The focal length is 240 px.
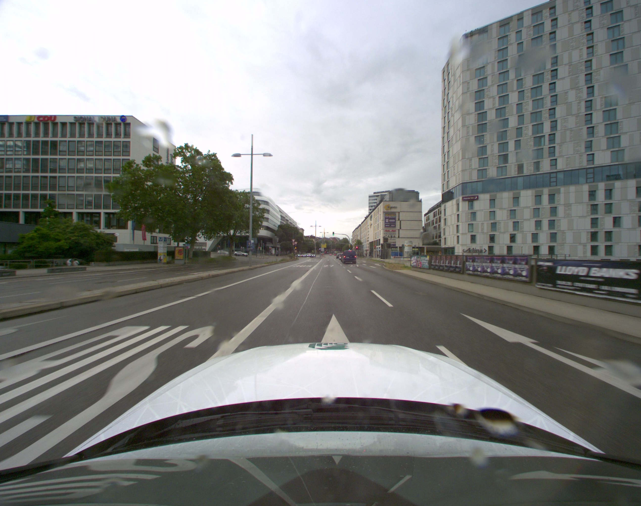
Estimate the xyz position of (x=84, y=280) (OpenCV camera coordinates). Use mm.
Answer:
(-15877, 1860, 15828)

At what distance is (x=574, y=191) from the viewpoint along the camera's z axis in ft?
172

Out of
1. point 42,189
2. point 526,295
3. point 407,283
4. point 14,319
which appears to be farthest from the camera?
point 42,189

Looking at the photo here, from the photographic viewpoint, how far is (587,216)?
5124 centimetres

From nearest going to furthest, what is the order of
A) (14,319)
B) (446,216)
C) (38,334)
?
(38,334)
(14,319)
(446,216)

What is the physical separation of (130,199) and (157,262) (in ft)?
32.1

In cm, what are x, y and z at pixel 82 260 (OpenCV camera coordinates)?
(-3532, 123, 3502)

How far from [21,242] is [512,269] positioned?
165ft

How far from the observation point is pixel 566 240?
52.8 m

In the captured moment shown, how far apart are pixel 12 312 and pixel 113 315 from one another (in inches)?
97.6

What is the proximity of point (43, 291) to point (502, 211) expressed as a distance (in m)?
74.4

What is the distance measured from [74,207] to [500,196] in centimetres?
9090

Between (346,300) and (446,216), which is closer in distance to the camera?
(346,300)

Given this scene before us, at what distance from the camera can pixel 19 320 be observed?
614 cm

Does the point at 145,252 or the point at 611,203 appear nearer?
the point at 145,252

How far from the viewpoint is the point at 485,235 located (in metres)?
60.0

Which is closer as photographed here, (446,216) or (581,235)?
(581,235)

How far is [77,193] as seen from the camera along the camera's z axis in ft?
146

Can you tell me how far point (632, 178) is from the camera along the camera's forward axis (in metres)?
48.2

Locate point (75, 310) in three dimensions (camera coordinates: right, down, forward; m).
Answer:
(-7.47, 1.74, 7.19)

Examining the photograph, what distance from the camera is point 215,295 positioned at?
9.16m

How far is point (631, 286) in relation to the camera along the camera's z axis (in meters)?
5.19

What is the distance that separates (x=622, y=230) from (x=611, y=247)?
143 inches
